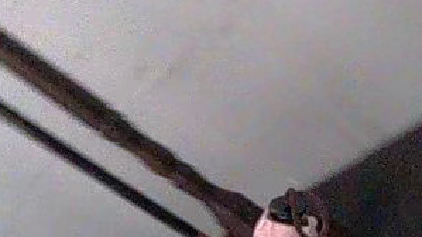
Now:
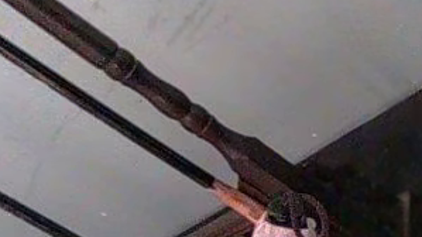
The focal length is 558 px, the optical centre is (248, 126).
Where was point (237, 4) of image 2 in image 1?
[219, 57]
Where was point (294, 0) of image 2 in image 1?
[274, 54]
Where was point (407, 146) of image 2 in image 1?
[383, 194]
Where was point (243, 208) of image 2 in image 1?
out of view
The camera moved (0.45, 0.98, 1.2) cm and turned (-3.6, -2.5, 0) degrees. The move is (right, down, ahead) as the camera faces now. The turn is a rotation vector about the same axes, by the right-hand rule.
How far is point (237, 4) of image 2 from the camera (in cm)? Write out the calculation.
In image 1: (219, 57)
Lens distortion: small
Corrected for the turn = (219, 57) rotated by (3.6, 2.5, 0) degrees = (243, 21)
Shift in y = 21 - 4 = 17 px
Pixels from centre = 21 - 126 = -105 px
Depth = (focal length · move down - pixels from centre · move ahead) / shift = (558 · 0.98 - (-105) · 1.2) / 17 = (546.84 - (-126)) / 17 = 672.84 / 17 = 39.6 cm
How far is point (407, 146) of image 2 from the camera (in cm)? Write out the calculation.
In image 1: (383, 194)
Lens distortion: small
Corrected for the turn = (383, 194) rotated by (3.6, 2.5, 0) degrees = (408, 159)
Shift in y = 159 - 146 = 13 px
Pixels from centre = 159 - 126 = 33 px
Depth = (focal length · move down - pixels from centre · move ahead) / shift = (558 · 0.98 - 33 · 1.2) / 13 = (546.84 - 39.6) / 13 = 507.24 / 13 = 39.0 cm
